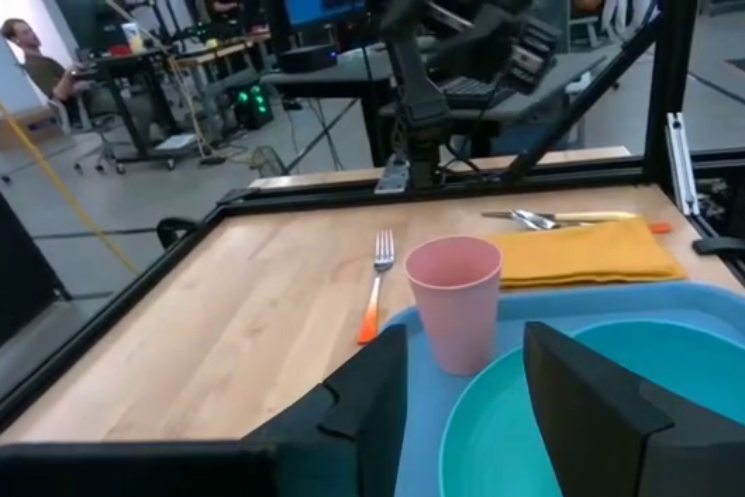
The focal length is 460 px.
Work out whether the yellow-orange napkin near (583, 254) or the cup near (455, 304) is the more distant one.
Probably the yellow-orange napkin.
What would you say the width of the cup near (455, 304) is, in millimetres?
68 mm
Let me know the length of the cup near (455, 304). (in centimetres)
It measures roughly 12.5 cm.
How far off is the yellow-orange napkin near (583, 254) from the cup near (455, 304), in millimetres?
Just about 246 mm.
